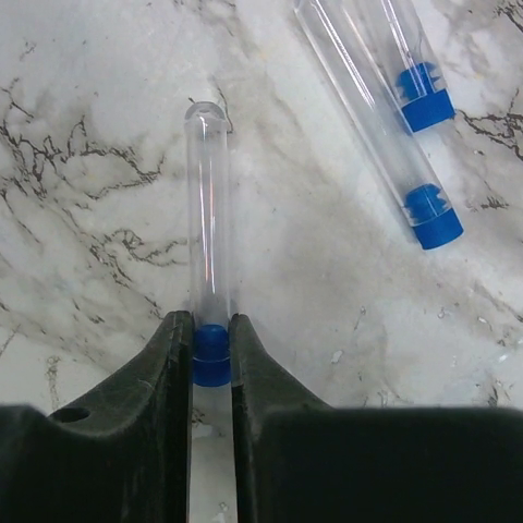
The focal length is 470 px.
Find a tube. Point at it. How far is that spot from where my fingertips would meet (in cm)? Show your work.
Where the fingertips would meet: at (212, 324), depth ≈ 14.9 cm
Tube: at (205, 119), depth ≈ 14.6 cm
Ahead = object depth - fingertip depth = 14.6 - 14.9 = -0.3 cm
Right of the fingertips ≈ -0.2 cm
Down from the fingertips ≈ -6.4 cm
Total distance = √(ahead² + right² + down²) = √((-0.3)² + (-0.2)² + (-6.4)²) = 6.4 cm
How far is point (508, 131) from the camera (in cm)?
14.0
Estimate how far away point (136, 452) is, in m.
0.06
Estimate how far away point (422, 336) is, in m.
0.15
